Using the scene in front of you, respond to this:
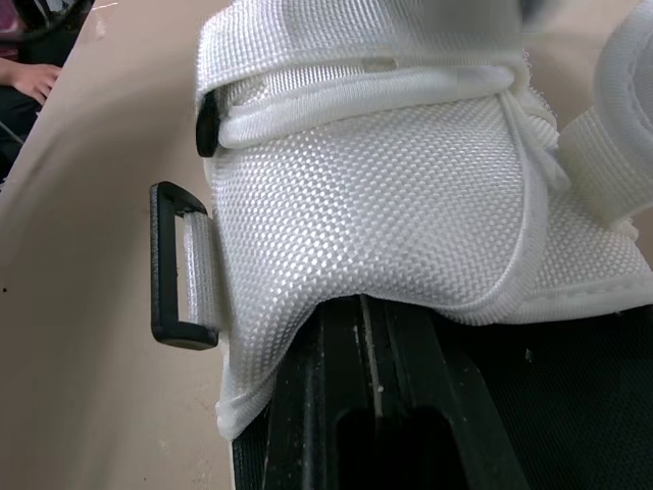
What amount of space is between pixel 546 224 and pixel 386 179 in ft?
0.116

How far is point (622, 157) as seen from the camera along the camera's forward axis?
74 mm

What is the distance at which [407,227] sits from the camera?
6.5cm

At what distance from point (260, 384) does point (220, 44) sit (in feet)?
0.241

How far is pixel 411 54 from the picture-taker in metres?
0.079

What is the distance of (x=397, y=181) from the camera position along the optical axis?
0.071 meters

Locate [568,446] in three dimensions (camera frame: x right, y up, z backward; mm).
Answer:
(47, -39, -76)

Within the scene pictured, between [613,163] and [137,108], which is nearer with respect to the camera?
[613,163]

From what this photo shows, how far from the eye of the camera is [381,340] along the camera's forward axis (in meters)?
0.061

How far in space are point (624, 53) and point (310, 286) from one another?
0.219ft

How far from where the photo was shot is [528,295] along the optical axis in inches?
2.90

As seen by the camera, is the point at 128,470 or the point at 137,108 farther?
the point at 137,108

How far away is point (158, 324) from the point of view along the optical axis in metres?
0.072

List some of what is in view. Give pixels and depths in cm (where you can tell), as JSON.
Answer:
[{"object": "desk", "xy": [91, 409]}, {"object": "sandal", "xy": [429, 254], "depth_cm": 6.4}]

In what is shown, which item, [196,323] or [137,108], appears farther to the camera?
[137,108]

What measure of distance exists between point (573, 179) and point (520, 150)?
0.050 feet

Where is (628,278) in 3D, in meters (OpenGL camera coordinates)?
(0.059, -0.007, -0.077)

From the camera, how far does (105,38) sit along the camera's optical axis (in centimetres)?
26.3
